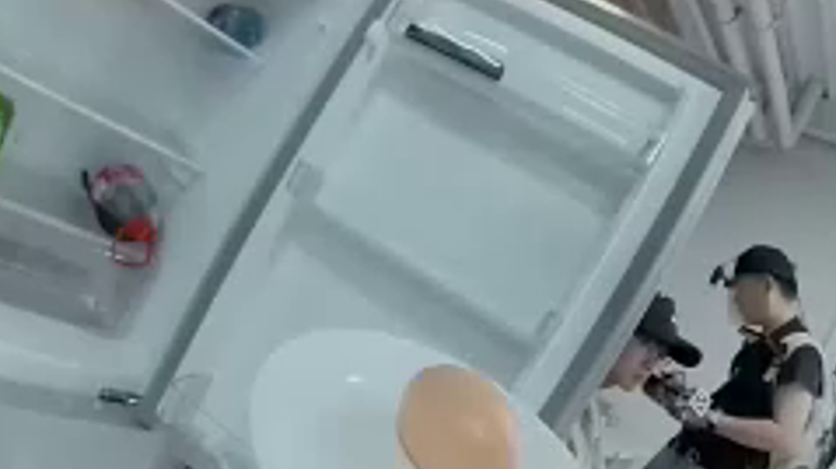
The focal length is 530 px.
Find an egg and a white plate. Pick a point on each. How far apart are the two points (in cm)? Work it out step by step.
Egg: at (456, 418), depth ≈ 19.1 cm
White plate: at (330, 386), depth ≈ 20.1 cm
Difference across the image ≈ 5.0 cm
Depth difference = 20.1 − 19.1 = 1.0 cm
Straight-line distance = √(difference across the image² + depth difference²) = √(5.0² + 1.0²) = 5.1 cm
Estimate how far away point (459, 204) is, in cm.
62.1
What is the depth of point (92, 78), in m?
0.865
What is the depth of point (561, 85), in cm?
61.3
